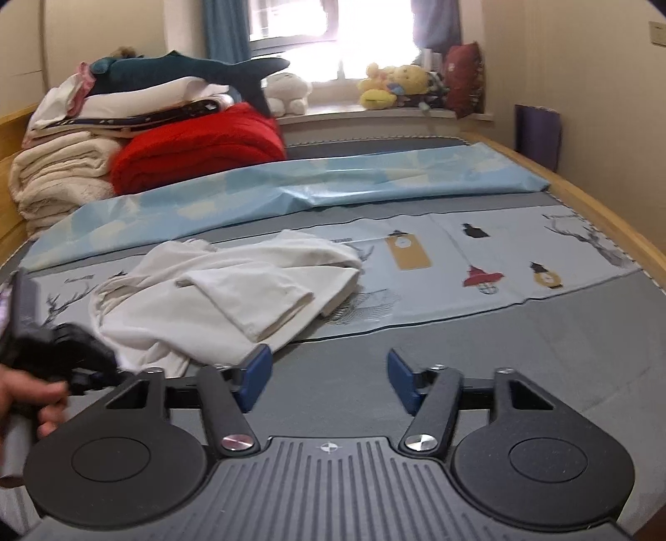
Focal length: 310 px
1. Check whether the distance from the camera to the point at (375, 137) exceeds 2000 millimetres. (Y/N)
N
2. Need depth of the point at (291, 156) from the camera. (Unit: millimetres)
~1123 millimetres
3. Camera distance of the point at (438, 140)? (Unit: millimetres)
~1242 millimetres
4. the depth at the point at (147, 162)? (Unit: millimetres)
~785 millimetres
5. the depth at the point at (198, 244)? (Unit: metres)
~0.583 metres
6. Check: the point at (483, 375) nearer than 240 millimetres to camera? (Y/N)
N
